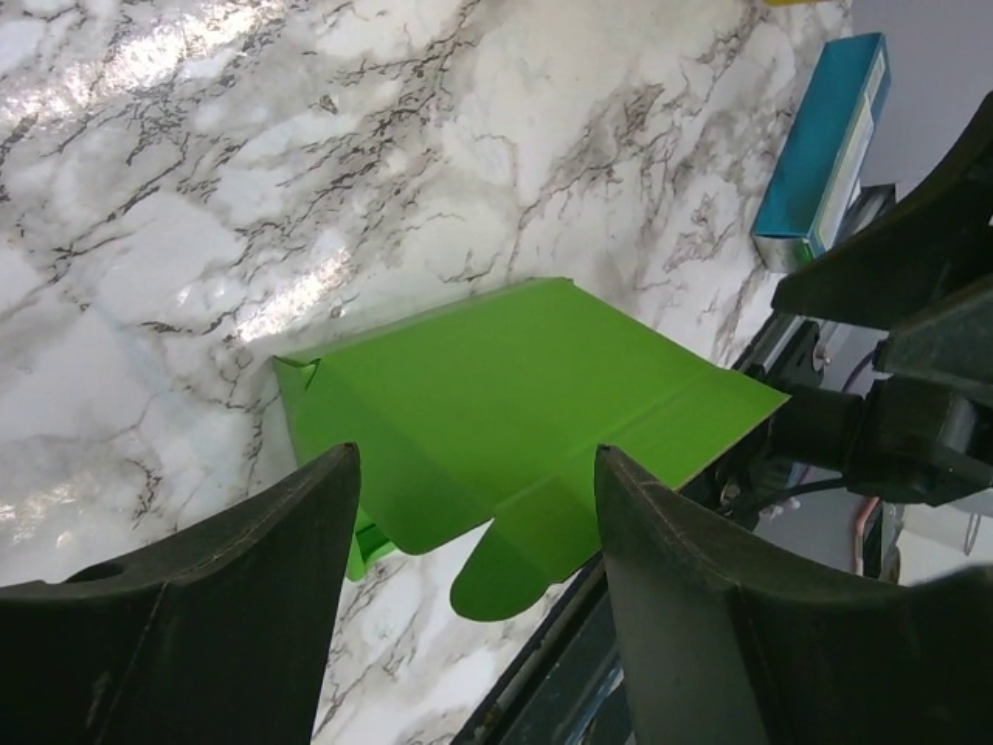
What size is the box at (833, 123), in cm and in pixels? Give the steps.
Actual size ≈ 19.4 cm
Opposite edges: (780, 271), (866, 34)
Size in pixels = √((866 − 780)² + (271 − 34)²) = 252 px
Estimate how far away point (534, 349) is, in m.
0.214
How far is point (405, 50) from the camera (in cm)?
22.1
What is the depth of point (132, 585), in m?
0.063
